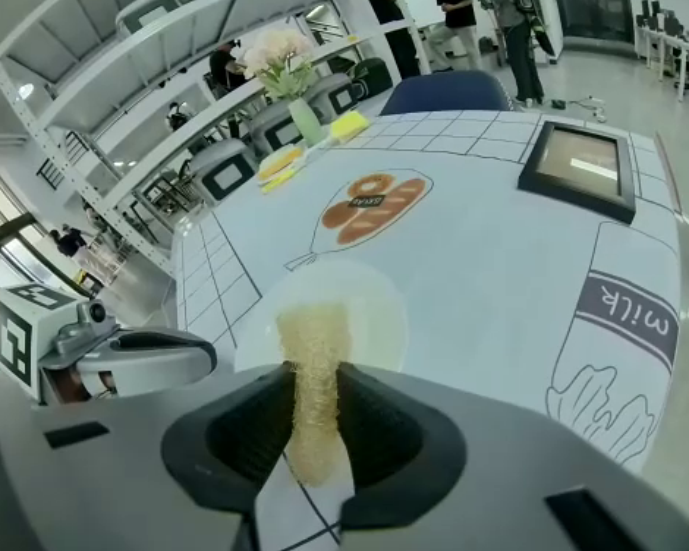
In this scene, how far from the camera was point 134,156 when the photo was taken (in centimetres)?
314.3

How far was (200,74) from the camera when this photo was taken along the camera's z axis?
9.494ft

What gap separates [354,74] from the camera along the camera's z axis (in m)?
1.158

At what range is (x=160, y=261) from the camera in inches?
28.72

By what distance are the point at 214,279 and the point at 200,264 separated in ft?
0.323

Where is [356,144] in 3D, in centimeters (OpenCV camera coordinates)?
(3.1, -26.7, 40.9)

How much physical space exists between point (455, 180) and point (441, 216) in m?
0.061

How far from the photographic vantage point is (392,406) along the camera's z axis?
0.069 meters

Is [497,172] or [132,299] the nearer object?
[497,172]

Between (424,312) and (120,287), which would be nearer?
(424,312)

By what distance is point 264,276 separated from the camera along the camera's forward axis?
264 millimetres

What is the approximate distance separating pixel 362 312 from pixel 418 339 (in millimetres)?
47

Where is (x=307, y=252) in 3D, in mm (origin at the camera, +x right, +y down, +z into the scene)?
(-44, -27, 258)

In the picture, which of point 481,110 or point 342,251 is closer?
point 342,251

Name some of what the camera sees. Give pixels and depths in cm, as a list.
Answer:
- sponge [317, 377]: 10.2 cm
- plate [371, 304]: 17.9 cm

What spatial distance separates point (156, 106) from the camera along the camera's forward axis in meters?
2.792

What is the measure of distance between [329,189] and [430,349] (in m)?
0.277

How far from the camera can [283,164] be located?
0.448 meters
